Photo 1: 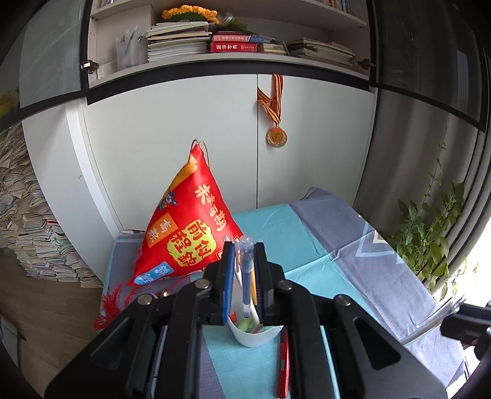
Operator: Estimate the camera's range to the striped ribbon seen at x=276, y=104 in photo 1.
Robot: 49 centimeters
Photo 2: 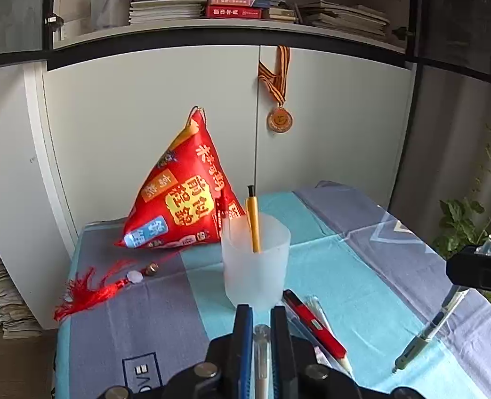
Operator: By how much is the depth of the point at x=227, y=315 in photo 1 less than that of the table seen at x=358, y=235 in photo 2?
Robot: 39 centimeters
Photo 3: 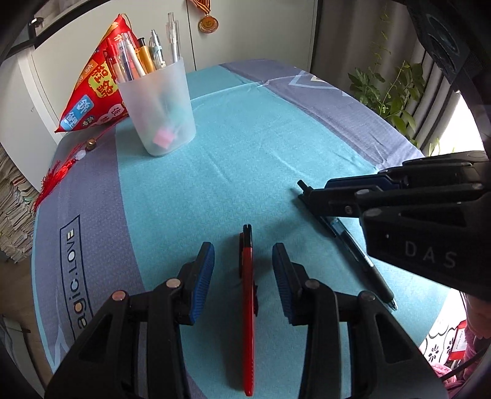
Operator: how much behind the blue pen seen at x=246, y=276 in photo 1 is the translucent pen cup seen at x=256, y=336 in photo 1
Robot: 3 centimeters
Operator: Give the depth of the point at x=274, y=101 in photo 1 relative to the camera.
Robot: 49 centimeters
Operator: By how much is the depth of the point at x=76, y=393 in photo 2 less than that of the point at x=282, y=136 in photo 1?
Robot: 34 centimeters
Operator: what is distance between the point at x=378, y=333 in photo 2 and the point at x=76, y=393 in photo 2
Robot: 34 centimeters
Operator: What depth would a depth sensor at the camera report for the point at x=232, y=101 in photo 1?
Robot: 47 centimeters
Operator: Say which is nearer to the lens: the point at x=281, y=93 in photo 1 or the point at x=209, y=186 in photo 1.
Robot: the point at x=209, y=186 in photo 1
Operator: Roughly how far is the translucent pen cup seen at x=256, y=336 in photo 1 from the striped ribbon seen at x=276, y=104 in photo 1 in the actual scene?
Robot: 54 centimeters
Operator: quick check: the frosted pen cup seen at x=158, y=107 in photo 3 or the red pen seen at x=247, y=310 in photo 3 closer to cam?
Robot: the red pen
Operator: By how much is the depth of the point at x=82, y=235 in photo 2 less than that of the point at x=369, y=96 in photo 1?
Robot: 10 centimeters
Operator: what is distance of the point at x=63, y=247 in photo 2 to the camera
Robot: 64 centimeters
